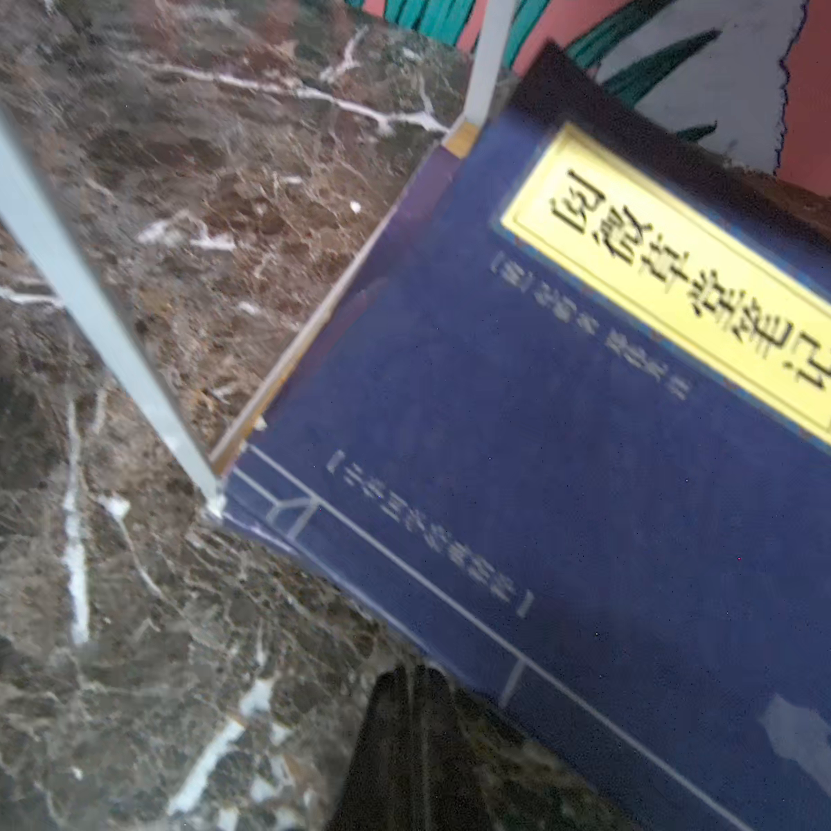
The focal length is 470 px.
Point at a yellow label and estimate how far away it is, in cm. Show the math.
Position in the image: (592, 212)
Endpoints: (664, 337), (732, 237)
Apparent size = sqrt((732 - 664)**2 + (337 - 237)**2) = 121 px
Actual size ~ 3.2 cm
Depth = focal length * actual size / apparent size = 470 * 3.2 / 121 = 12.4 cm
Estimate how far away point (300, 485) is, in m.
0.098
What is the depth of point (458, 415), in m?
0.106
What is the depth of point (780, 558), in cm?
10.2
